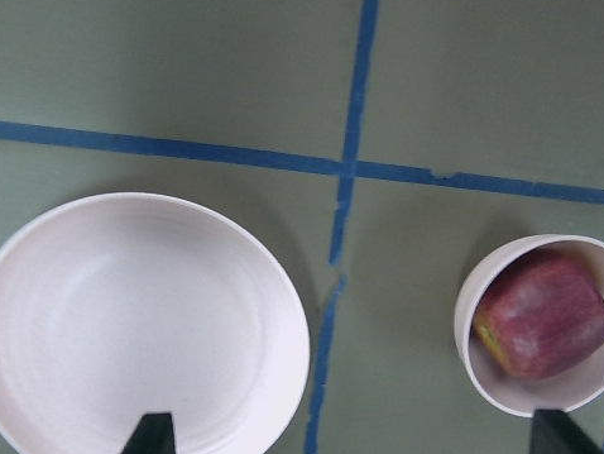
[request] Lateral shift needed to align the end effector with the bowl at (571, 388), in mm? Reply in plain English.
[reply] I need to move sideways to line up with the bowl at (571, 388), and the move is 159 mm to the right.
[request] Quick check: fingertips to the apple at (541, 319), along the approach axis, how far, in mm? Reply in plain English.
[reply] Projected onto the approach axis, the distance from the fingertips to the apple at (541, 319) comes to 199 mm.
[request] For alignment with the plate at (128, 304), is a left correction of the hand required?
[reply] Yes
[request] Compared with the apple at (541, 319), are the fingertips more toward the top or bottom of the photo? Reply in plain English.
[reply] The fingertips are closer to the bottom edge than the apple at (541, 319).
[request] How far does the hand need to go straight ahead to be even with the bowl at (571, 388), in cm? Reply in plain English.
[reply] The fingertips would come level with the bowl at (571, 388) after a forward move of 22.6 cm.
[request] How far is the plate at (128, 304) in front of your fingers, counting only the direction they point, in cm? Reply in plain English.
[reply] Counting only the direction the gripper points, the plate at (128, 304) is ahead of the jaw tips by 20.4 cm.
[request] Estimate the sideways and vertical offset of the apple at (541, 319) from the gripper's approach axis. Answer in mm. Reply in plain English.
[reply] The in-plane displacement from the gripper axis to the apple at (541, 319) amounts to 124 mm to the right and 24 mm down.
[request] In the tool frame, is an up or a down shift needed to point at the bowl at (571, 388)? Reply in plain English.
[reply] For pointing at the bowl at (571, 388), the required vertical shift in the gripper frame is down.
